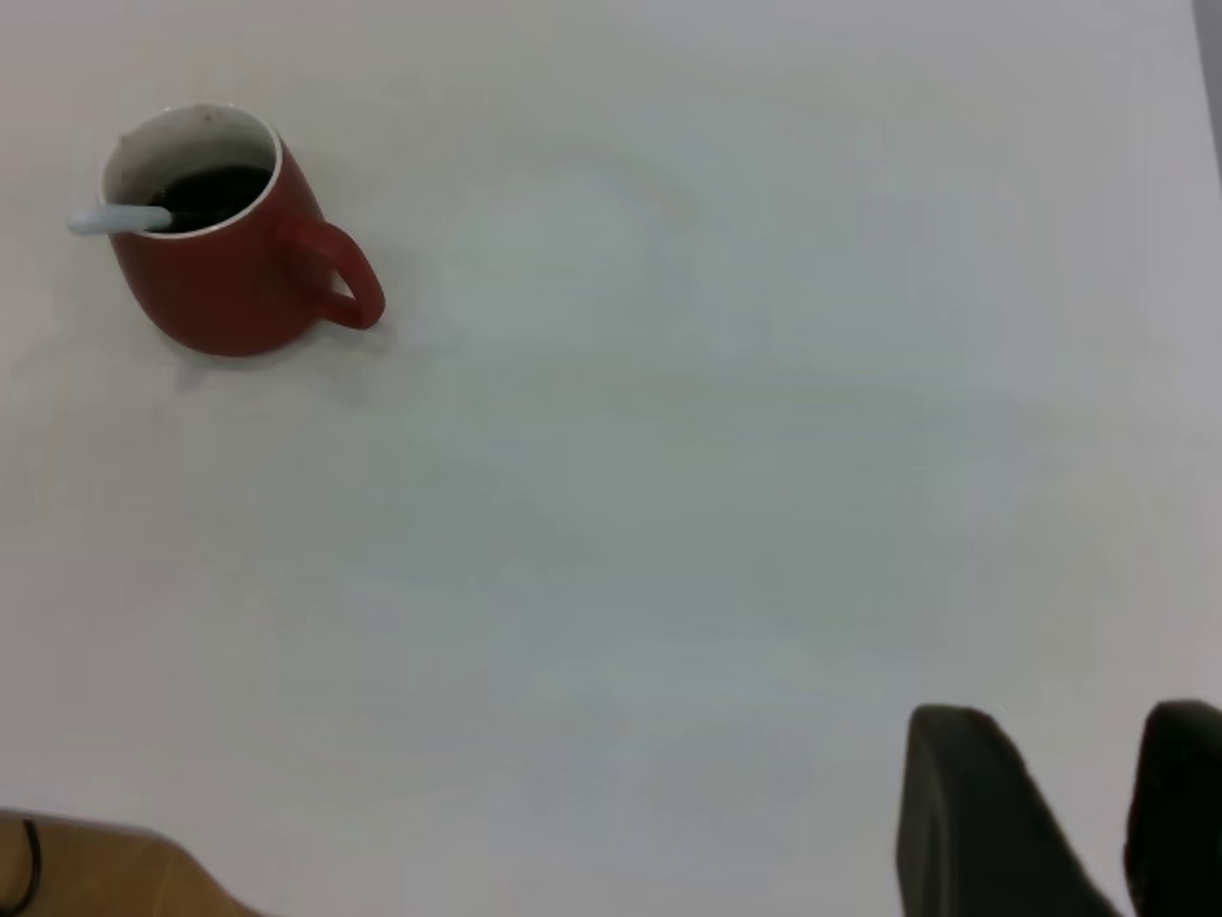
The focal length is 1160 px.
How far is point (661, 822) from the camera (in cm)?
46.7
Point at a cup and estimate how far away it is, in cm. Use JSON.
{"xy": [231, 287], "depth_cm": 52.2}
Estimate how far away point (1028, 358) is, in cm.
57.9
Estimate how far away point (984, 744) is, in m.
0.11
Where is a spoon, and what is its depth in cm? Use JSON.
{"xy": [115, 220], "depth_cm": 49.1}
